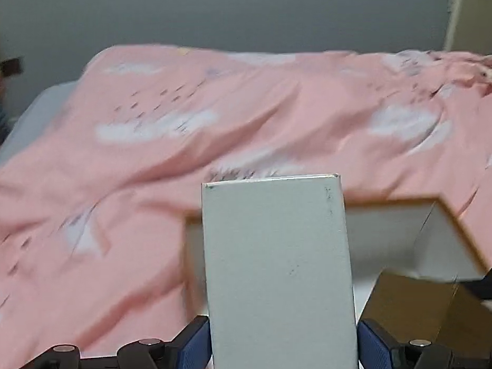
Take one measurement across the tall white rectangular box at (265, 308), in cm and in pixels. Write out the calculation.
True size ≈ 4.9 cm
Edge pixels: (208, 312), (353, 303)
Size in pixels = √((353 - 208)² + (312 - 303)²) = 145 px
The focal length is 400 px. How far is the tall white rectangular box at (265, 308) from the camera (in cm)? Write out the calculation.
Depth = focal length · true size / size in pixels = 400 · 4.9 / 145 = 13.5 cm
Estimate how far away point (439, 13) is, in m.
1.947
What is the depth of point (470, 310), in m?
0.203
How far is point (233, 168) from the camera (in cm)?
62.4
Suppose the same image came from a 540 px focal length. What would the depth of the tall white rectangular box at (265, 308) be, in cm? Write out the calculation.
Depth = focal length · true size / size in pixels = 540 · 4.9 / 145 = 18.2 cm
